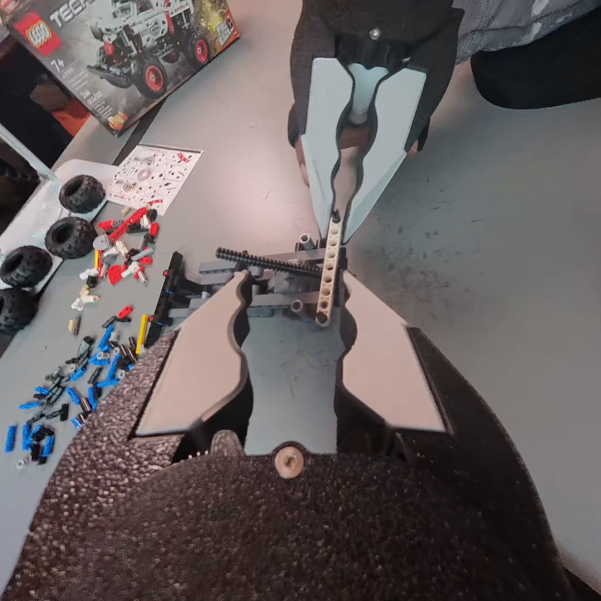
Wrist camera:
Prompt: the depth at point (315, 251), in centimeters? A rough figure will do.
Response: 17 cm

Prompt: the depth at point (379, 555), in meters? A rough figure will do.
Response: 0.04 m

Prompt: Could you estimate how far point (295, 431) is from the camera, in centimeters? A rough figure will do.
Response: 19 cm

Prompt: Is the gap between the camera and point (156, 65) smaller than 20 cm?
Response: no

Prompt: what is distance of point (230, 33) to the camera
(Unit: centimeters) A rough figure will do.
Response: 40 cm

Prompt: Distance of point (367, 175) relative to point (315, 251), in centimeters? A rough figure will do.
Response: 6 cm

